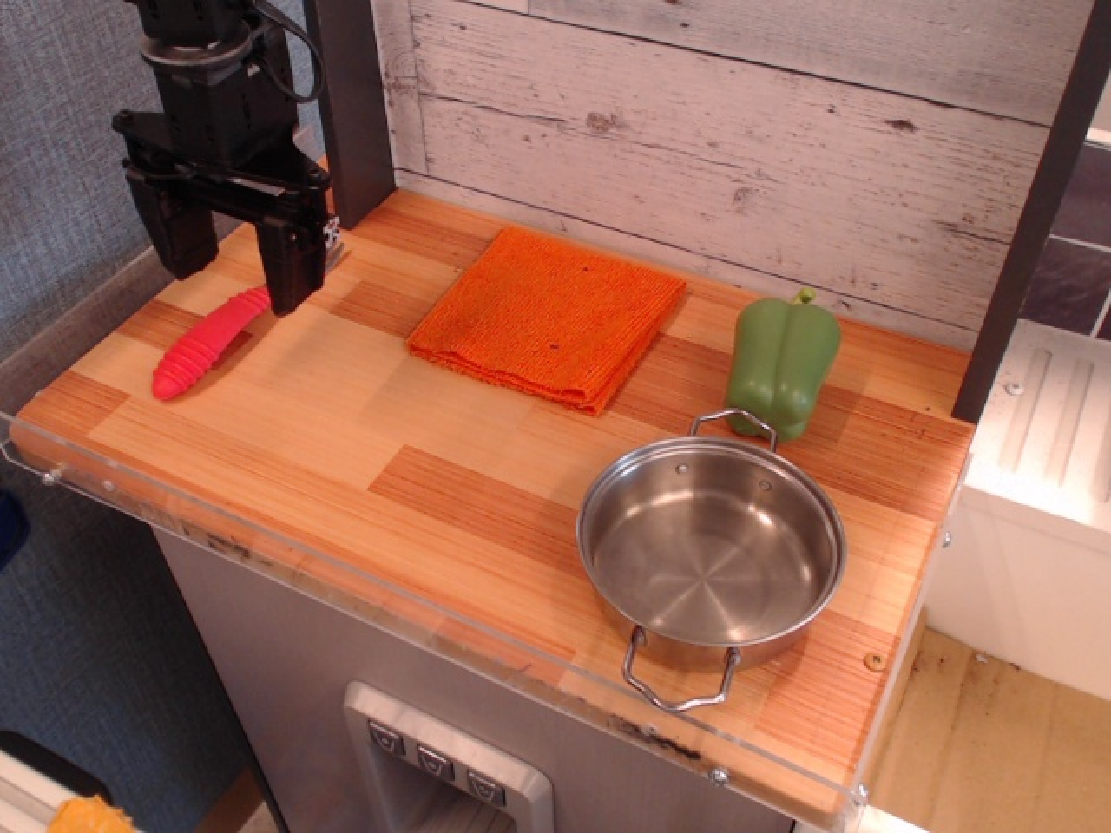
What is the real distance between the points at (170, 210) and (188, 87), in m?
0.070
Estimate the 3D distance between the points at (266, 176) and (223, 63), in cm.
4.5
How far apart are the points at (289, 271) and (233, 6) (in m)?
0.100
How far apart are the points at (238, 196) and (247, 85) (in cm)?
4.7
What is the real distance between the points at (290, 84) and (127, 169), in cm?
7.6
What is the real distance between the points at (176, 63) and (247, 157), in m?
0.049
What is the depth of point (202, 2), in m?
0.365
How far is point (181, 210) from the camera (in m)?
0.453
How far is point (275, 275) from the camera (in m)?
0.428
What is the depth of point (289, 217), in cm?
41.0
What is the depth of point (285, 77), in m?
0.418
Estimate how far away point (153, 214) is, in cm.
43.8
